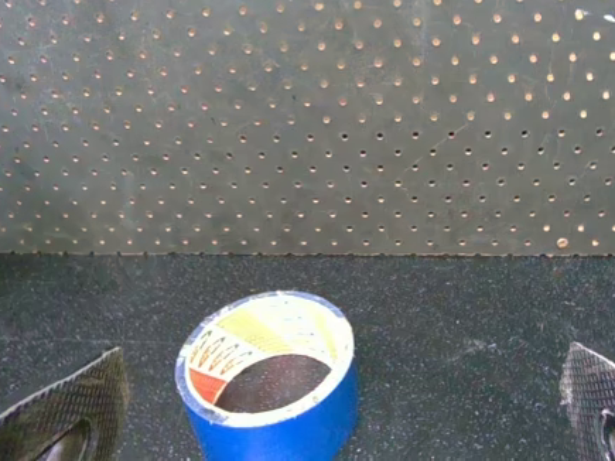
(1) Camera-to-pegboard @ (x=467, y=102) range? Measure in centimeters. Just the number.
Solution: 31.8
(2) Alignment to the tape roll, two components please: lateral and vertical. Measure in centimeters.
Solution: left by 5.4, down by 15.2
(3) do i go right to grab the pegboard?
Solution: yes
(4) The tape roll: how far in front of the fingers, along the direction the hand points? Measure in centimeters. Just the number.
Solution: 14.2
